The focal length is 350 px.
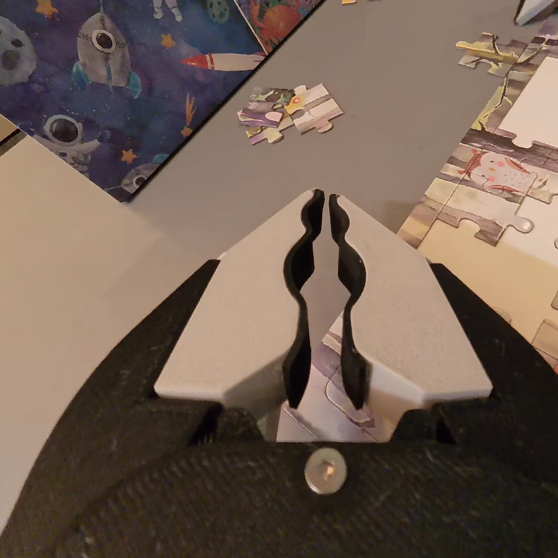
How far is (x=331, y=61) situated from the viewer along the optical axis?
9.13 inches

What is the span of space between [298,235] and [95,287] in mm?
162

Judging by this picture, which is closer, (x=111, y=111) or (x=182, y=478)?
(x=182, y=478)

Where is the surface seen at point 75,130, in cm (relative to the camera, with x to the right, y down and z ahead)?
(-11.1, -8.6, 20.5)

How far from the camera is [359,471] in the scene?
2.10 inches

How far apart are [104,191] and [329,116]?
14.7cm

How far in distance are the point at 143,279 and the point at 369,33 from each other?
230 millimetres

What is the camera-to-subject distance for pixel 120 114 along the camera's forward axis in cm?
21.4

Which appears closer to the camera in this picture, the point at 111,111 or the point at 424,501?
the point at 424,501

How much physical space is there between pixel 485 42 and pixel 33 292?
327mm

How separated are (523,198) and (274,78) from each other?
18.8 centimetres

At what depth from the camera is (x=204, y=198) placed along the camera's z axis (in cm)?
22.3

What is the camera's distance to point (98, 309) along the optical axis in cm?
21.8

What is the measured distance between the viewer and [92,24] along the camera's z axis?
0.188 m

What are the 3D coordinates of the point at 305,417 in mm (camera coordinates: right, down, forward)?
(13, 58, 162)

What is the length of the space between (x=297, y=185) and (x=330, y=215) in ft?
0.298

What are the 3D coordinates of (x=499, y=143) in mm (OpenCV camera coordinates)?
(124, -76, 171)

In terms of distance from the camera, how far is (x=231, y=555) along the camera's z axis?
49 mm

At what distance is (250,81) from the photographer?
0.249m

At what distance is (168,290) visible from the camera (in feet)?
0.682
